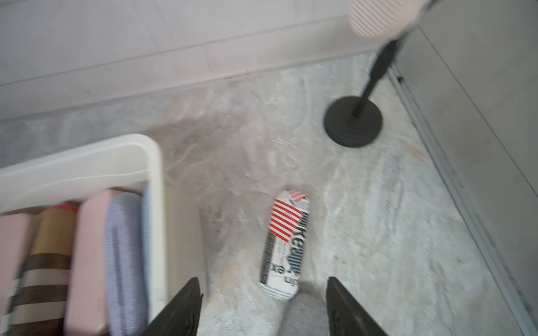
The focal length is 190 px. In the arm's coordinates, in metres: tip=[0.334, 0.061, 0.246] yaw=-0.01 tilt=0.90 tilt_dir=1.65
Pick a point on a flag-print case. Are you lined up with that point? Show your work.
Flag-print case: at (287, 238)
Where the gripper would land, going straight down: (277, 277)
Gap right in the image ~ 0.017 m
Gap up in the image ~ 0.050 m
Image right, in the arm's axes = (cos(yaw), sin(yaw)) = (cos(-0.01), sin(-0.01)) = (1.000, -0.010)
Image up, in the arm's axes = (-sin(yaw), cos(yaw)) = (0.010, 1.000)
Move = gap right * image right + gap up * image up = 0.017 * (1.000, -0.010) + 0.050 * (0.010, 1.000) = (0.018, 0.050) m
Goal = tip + move = (0.334, 0.061) + (0.018, 0.050) = (0.352, 0.111) m
Length of the move = sqrt(0.018**2 + 0.050**2) = 0.053 m
Lined up (within 0.02 m)? 0.053 >= 0.02, so no
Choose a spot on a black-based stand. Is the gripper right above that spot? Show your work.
Black-based stand: at (352, 122)
Where the gripper would land, going straight down: (277, 277)
Gap right in the image ~ 0.159 m
Gap up in the image ~ 0.262 m
Image right, in the arm's axes = (cos(yaw), sin(yaw)) = (cos(-0.01), sin(-0.01)) = (1.000, -0.010)
Image up, in the arm's axes = (-sin(yaw), cos(yaw)) = (0.010, 1.000)
Move = gap right * image right + gap up * image up = 0.159 * (1.000, -0.010) + 0.262 * (0.010, 1.000) = (0.162, 0.260) m
Goal = tip + move = (0.334, 0.061) + (0.162, 0.260) = (0.496, 0.321) m
Length of the move = sqrt(0.162**2 + 0.260**2) = 0.306 m
Lined up (within 0.02 m)? 0.306 >= 0.02, so no
